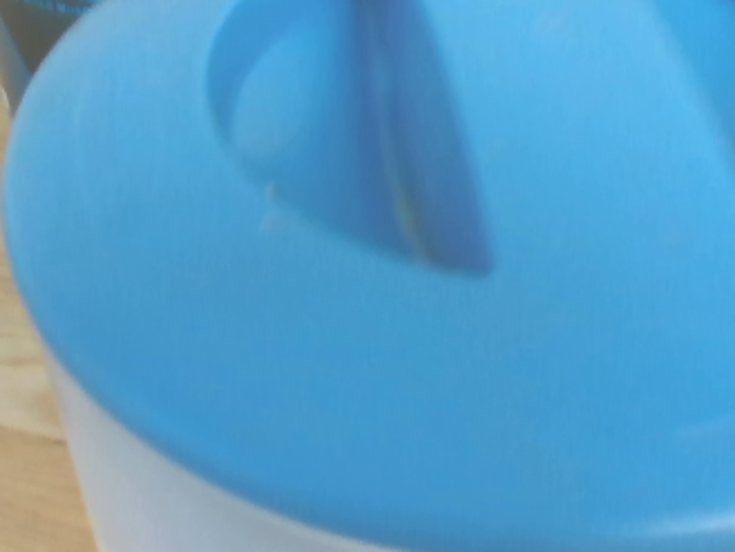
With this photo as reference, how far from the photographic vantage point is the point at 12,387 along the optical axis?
0.46 m

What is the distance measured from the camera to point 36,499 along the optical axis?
0.43 meters

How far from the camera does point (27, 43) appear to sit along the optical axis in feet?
1.52

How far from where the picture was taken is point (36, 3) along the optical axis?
0.45 m
